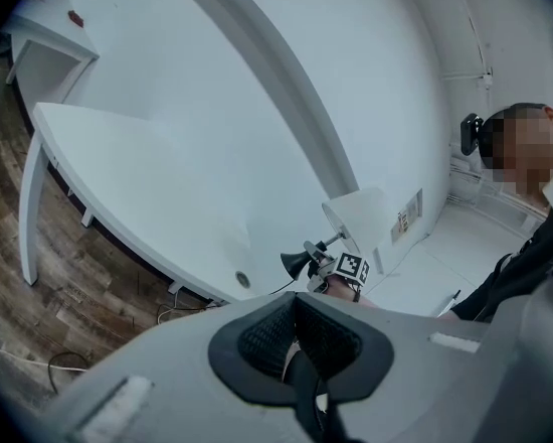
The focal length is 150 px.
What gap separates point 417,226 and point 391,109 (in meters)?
1.412

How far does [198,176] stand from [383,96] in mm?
1193

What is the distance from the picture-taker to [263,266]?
1115 millimetres

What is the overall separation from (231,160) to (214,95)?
1.128 ft

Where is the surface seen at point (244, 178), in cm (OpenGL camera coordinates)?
(-17.5, 23.3, -81.1)

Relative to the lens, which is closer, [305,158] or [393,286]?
[305,158]

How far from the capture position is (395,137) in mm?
785

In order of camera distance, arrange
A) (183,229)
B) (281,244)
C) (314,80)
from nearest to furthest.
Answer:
(183,229) → (314,80) → (281,244)

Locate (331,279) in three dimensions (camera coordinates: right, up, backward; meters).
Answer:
(0.137, -0.149, -0.358)

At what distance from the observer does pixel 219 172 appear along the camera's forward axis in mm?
762

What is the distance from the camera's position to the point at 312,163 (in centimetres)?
86.7

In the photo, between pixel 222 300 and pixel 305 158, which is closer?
pixel 222 300

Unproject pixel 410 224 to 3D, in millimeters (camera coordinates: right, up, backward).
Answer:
(1496, -36, -1336)

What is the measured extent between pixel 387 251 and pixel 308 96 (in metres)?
1.562

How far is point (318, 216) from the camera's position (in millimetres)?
1050

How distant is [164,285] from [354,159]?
1.481 m

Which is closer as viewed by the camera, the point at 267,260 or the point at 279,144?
the point at 279,144

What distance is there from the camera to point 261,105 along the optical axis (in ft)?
2.192

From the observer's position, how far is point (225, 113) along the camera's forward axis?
2.115 feet

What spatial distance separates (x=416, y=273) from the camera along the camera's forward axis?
134.4 centimetres

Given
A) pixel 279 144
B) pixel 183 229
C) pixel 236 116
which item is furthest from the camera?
pixel 279 144

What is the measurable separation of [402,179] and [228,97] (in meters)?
1.334

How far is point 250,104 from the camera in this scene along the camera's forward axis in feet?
2.147
